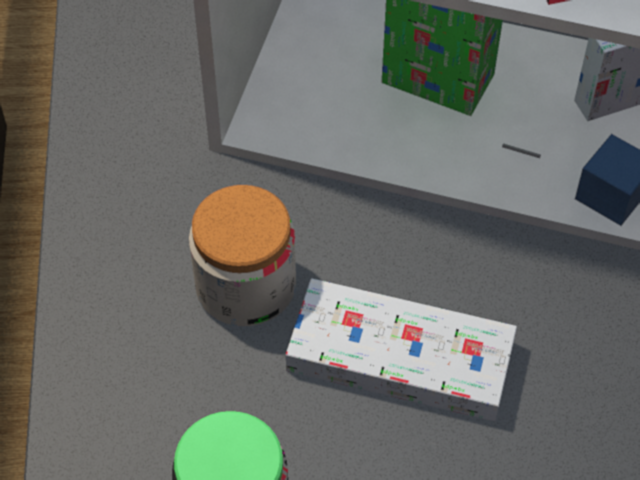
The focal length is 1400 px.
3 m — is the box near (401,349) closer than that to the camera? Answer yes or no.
Yes.
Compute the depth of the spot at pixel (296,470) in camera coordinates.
1.12 m.
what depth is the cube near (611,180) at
1.21 m.
